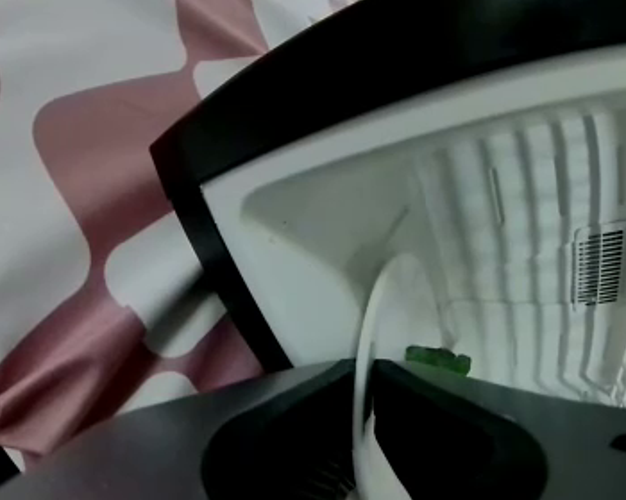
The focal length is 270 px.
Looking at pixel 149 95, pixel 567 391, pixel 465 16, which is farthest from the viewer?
pixel 567 391

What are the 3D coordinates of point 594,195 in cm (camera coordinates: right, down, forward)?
(24.5, -4.6, 15.6)

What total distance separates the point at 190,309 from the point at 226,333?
21 mm

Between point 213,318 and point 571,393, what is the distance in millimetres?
413

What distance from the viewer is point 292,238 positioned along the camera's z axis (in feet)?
0.362

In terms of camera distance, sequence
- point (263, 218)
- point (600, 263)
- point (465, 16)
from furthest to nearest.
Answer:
point (600, 263) → point (263, 218) → point (465, 16)

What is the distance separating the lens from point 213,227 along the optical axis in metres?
0.088

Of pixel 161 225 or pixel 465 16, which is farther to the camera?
pixel 161 225

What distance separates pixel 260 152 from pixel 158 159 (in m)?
0.047

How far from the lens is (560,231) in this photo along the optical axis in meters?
0.187

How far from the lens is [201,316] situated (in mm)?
122

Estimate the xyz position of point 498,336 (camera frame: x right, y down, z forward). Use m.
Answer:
(0.217, 0.109, 0.269)

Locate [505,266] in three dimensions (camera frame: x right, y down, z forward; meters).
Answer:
(0.194, 0.020, 0.232)

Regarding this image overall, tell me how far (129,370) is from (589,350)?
1.377ft

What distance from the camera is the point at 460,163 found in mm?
210

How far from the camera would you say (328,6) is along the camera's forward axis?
0.267 m

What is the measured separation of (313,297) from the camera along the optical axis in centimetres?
11.7

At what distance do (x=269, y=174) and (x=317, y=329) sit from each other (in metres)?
0.074

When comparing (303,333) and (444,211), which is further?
(444,211)

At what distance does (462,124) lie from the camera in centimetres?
4.0

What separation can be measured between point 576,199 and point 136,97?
32.1 centimetres

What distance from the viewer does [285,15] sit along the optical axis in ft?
0.632

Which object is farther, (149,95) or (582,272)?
(582,272)
